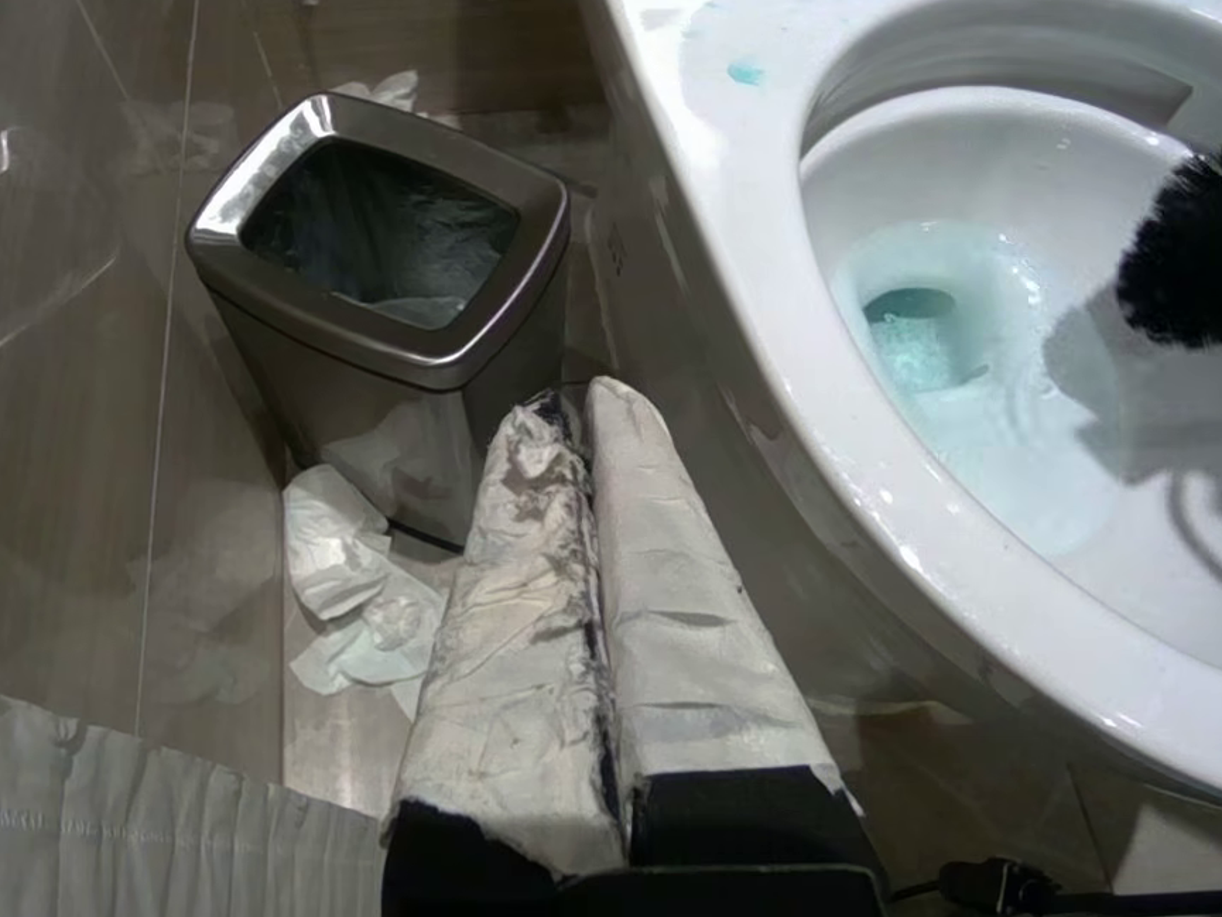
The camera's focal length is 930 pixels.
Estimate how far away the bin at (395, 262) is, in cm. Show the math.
Physical size ≈ 28.8 cm
Edges: (289, 447), (469, 137)
Apparent size = √((469 - 289)² + (447 - 137)²) = 358 px
Distance from the camera = focal length × physical size / apparent size = 930 × 28.8 / 358 = 74.8 cm
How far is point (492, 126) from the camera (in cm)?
108.4
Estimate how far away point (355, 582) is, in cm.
75.6
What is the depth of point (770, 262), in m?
0.43
